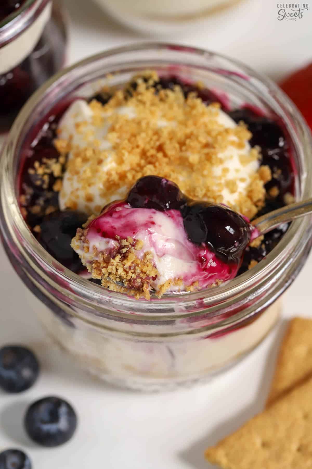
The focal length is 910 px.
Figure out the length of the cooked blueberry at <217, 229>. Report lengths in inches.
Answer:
0.6 inches
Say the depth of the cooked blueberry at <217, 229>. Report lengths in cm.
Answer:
20.6 centimetres
